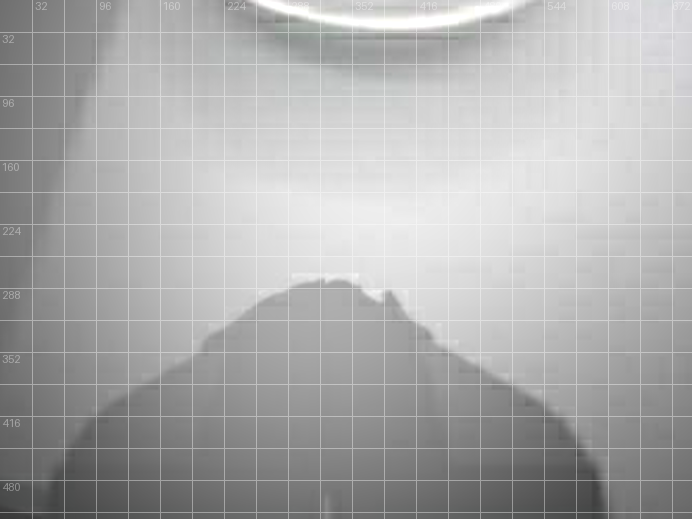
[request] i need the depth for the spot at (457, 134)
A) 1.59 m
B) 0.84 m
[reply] B)
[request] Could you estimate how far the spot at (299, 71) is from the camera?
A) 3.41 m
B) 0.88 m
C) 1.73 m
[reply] B)
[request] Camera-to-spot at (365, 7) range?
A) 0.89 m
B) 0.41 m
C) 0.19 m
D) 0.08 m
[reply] A)
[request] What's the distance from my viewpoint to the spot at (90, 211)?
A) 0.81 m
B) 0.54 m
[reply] A)
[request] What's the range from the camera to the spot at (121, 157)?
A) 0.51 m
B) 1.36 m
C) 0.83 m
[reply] C)
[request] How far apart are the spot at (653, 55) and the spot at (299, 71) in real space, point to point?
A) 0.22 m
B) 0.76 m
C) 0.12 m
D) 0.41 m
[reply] A)
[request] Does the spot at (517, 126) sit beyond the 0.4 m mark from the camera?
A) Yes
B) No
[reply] A)
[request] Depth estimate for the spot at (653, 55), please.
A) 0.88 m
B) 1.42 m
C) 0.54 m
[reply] A)
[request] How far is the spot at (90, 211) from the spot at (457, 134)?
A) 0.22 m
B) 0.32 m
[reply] A)
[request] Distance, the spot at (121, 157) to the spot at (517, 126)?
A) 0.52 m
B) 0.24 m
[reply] B)
